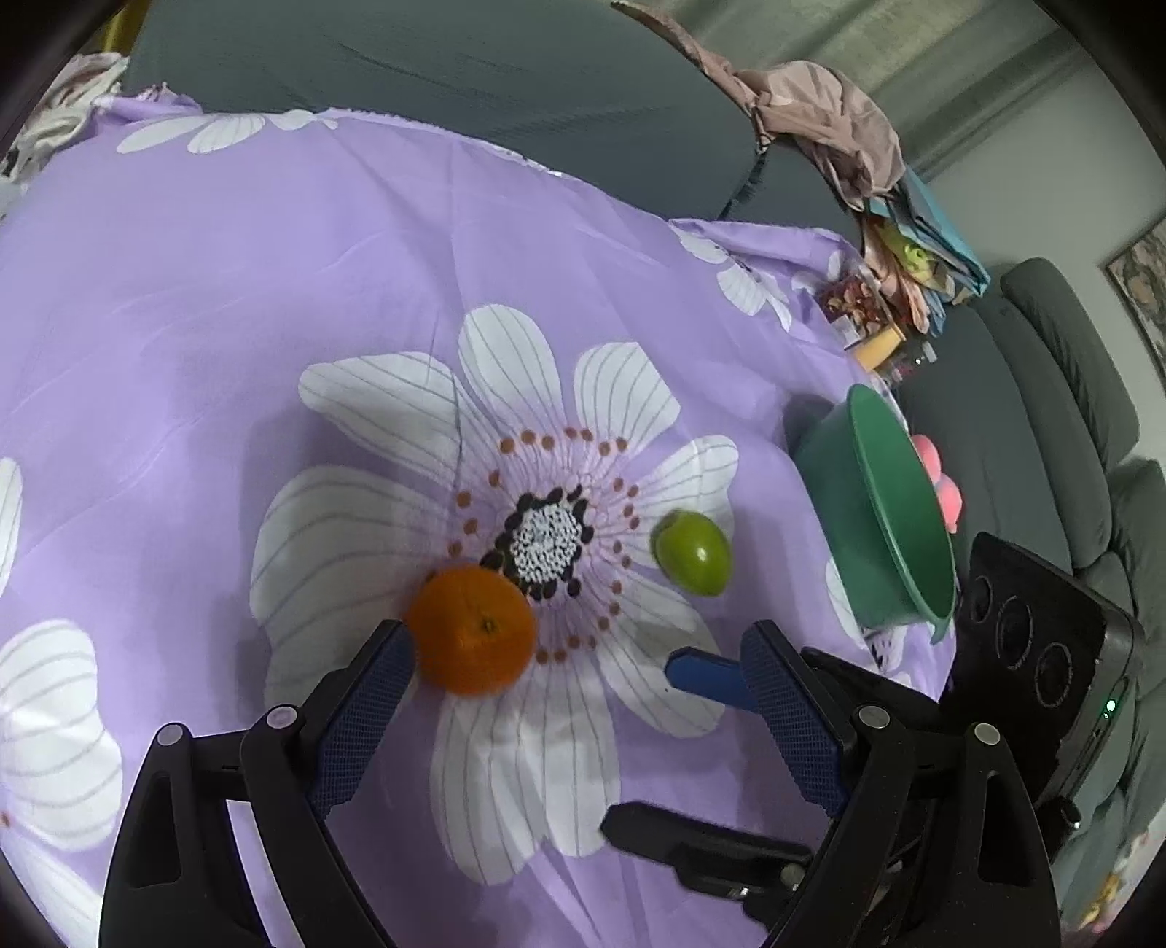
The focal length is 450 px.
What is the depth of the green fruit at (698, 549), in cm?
21.5
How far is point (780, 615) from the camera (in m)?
0.236
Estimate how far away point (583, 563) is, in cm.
19.2
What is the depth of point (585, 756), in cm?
15.7
